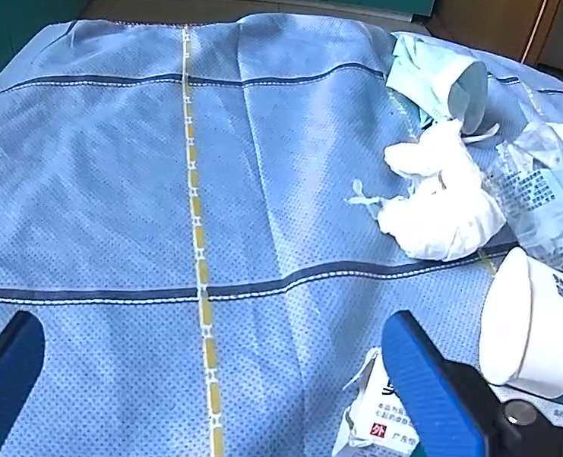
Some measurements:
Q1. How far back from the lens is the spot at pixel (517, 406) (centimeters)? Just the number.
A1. 7.9

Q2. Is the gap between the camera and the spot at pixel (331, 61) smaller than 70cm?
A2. Yes.

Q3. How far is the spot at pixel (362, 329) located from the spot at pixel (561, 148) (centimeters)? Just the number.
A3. 11.8

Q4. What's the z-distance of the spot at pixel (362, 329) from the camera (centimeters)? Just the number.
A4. 20.5

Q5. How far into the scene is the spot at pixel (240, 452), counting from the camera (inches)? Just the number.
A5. 6.2

